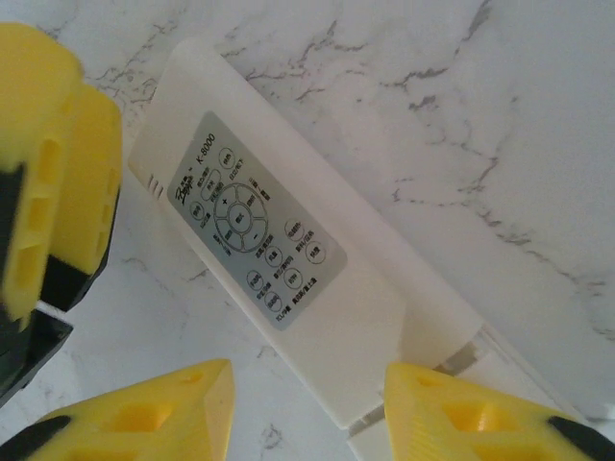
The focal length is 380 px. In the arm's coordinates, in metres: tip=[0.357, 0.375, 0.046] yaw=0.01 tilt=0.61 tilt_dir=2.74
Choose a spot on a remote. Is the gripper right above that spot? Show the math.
Remote: pixel (287, 259)
Spot straight below the gripper: (335, 356)
Gap right in the image ≈ -0.015 m
Gap up in the image ≈ 0.026 m
Image right, in the arm's axes = (cos(yaw), sin(yaw)) = (cos(0.01), sin(0.01)) = (1.000, 0.010)
Image up, in the arm's axes = (-sin(yaw), cos(yaw)) = (-0.010, 1.000)
Move = gap right * image right + gap up * image up = -0.015 * (1.000, 0.010) + 0.026 * (-0.010, 1.000) = (-0.015, 0.026) m
New position = tip + move = (0.357, 0.375) + (-0.015, 0.026) = (0.342, 0.401) m
Distance to move = sqrt((-0.015)^2 + 0.026^2) = 0.030 m
Lined up (within 0.02 m)? 0.030 >= 0.02, so no
